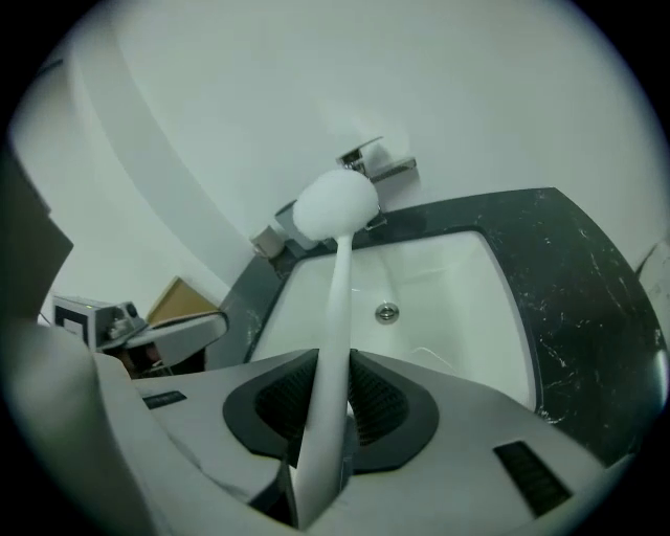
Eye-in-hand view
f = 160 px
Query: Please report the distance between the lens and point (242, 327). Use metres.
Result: 0.380 m
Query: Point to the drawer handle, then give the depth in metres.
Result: I can't spot any drawer handle.
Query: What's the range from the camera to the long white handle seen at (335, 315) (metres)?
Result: 0.112 m
